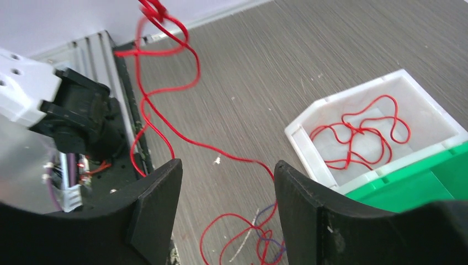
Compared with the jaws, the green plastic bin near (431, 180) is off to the right.
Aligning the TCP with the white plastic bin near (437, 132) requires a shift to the right.
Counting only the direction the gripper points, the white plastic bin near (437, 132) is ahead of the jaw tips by 11.5 centimeters.
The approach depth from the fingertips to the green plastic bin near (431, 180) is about 8.1 centimeters.
